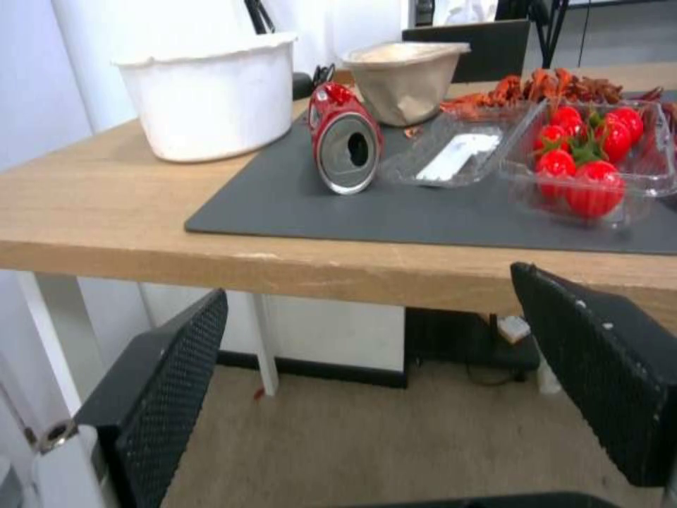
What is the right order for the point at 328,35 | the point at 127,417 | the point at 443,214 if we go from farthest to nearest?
the point at 328,35, the point at 443,214, the point at 127,417

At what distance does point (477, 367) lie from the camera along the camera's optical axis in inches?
46.78

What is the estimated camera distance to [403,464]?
95.8 cm

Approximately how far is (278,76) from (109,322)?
39.69 inches

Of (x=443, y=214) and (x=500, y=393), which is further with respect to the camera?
(x=500, y=393)

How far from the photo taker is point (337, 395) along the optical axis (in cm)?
115.4

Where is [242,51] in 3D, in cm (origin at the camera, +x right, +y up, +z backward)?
(-10.1, 16.4, -36.4)

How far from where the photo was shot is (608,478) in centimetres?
88.6

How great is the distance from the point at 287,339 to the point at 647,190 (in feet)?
3.593

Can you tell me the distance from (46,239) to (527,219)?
1.285 feet

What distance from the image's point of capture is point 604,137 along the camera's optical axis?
0.918 feet

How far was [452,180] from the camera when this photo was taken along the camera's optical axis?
272 mm

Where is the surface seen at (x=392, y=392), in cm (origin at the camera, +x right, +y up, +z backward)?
(18.4, -33.7, -114.2)

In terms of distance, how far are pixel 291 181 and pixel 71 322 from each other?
1.235ft

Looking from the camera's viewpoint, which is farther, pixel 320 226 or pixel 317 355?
pixel 317 355

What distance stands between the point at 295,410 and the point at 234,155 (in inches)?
33.33

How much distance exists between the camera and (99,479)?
6.4 cm

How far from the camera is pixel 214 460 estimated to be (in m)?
1.030

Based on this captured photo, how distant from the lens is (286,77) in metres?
0.434

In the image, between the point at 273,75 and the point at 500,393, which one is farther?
the point at 500,393

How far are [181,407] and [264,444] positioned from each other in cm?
105.7

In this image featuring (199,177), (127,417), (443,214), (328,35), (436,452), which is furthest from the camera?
(436,452)

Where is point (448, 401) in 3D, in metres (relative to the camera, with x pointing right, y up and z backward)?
(0.357, -0.345, -1.096)
